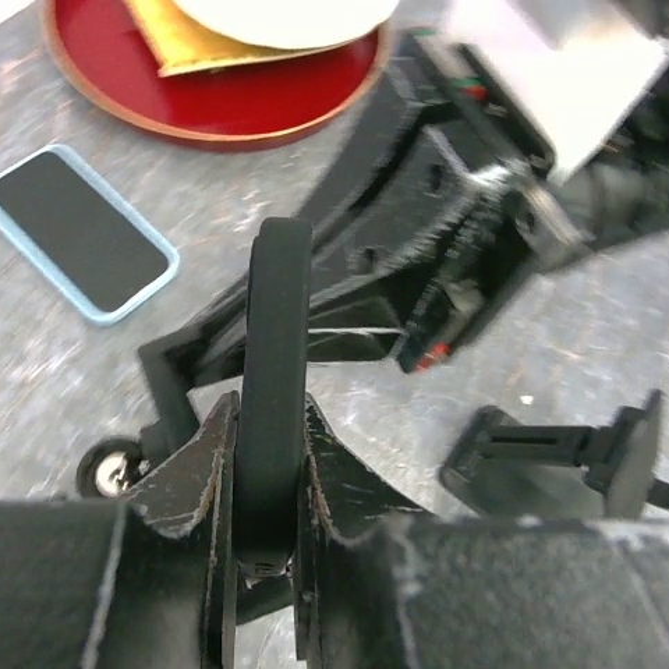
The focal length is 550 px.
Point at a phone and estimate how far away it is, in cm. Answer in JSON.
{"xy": [53, 208], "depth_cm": 40.6}
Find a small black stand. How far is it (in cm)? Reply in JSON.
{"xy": [552, 459], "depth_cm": 29.9}
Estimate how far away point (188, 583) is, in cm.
5.1
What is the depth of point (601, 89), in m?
0.126
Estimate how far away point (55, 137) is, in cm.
44.5
